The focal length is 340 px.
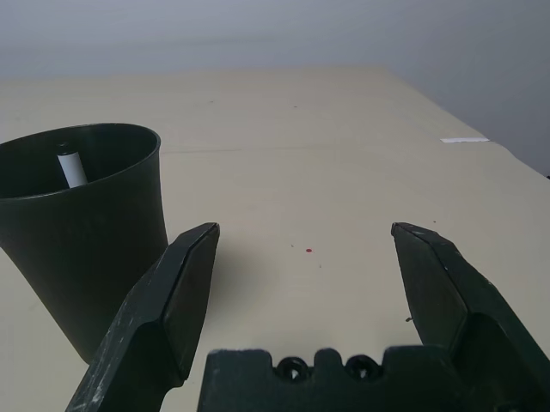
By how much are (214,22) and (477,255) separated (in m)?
0.90

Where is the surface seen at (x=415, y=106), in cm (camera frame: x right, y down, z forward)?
(24.2, -16.5, 56.5)

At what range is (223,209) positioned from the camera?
0.32 m

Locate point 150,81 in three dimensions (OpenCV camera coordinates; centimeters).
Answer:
(-29.8, -30.3, 83.6)

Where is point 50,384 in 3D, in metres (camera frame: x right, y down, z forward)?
(-0.116, 0.094, 0.175)

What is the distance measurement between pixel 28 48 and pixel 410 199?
3.687 feet

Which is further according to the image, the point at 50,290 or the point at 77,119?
the point at 77,119

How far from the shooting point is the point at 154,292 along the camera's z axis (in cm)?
8.5

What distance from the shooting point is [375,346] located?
18.5 cm

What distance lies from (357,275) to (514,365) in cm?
16.6

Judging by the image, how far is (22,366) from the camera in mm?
185

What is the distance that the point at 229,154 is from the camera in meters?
0.42

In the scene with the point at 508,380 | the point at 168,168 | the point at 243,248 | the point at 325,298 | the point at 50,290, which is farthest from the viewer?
the point at 168,168

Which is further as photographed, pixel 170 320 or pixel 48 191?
pixel 48 191

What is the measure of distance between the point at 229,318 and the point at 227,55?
895 millimetres

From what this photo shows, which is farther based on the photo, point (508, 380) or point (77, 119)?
point (77, 119)

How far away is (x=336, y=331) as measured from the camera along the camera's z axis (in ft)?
0.64

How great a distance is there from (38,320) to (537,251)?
34.6 centimetres

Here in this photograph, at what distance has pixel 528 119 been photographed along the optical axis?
41.85 inches

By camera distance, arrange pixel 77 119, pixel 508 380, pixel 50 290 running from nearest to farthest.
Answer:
pixel 508 380
pixel 50 290
pixel 77 119

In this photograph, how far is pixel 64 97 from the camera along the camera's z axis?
2.403 feet

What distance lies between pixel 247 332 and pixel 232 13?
36.10 inches

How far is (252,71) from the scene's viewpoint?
35.10 inches
